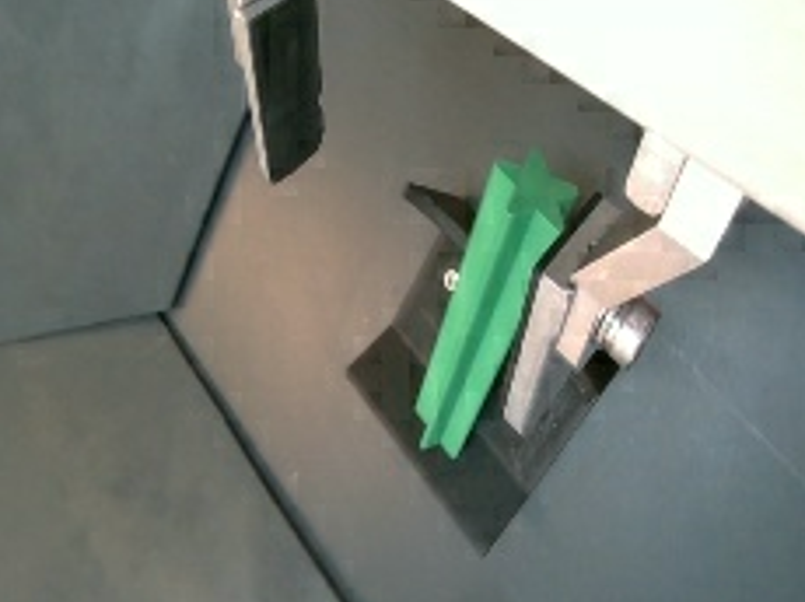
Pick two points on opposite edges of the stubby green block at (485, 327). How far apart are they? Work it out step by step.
Actual span ≈ 15.0 cm
Opposite edges: (444, 450), (542, 158)
Span in pixels = √((542 − 444)² + (450 − 158)²) = 308 px
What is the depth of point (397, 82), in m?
0.353
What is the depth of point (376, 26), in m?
0.357
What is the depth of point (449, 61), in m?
0.335
